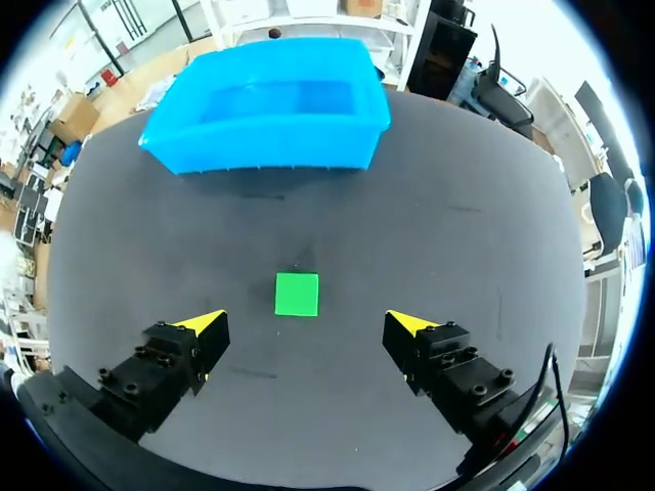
the blue box at (267, 102) z distance from camera: 224 millimetres.
the green cube at (298, 293) width across: 30 millimetres.
depth of the green cube at (298, 293): 143 millimetres.
